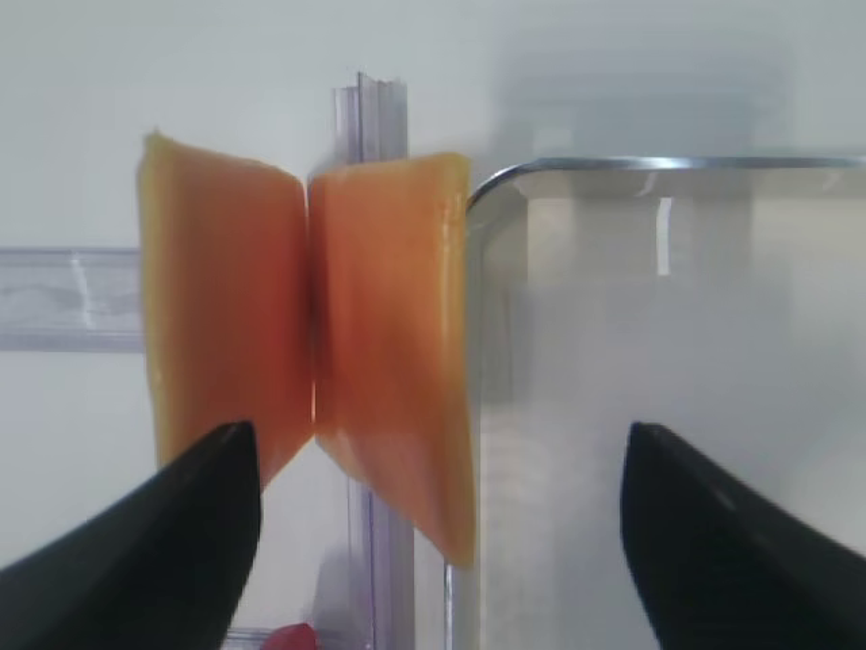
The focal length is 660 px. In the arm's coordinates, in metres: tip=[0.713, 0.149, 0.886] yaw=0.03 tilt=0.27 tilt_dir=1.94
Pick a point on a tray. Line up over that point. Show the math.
Tray: at (648, 340)
Spot straight below the gripper: (444, 427)
Error right in the picture ≈ 0.059 m
Error up in the picture ≈ 0.002 m
Picture right, in the arm's axes = (cos(yaw), sin(yaw)) = (cos(0.03), sin(0.03)) = (1.000, 0.030)
Picture up, in the arm's axes = (-sin(yaw), cos(yaw)) = (-0.030, 1.000)
Move = error right * picture right + error up * picture up = 0.059 * (1.000, 0.030) + 0.002 * (-0.030, 1.000) = (0.059, 0.004) m
Target = tip + move = (0.713, 0.149) + (0.059, 0.004) = (0.772, 0.153) m
Distance to move = sqrt(0.059^2 + 0.004^2) = 0.059 m
Lined up before moving (within 0.02 m)? 0.059 >= 0.02, so no
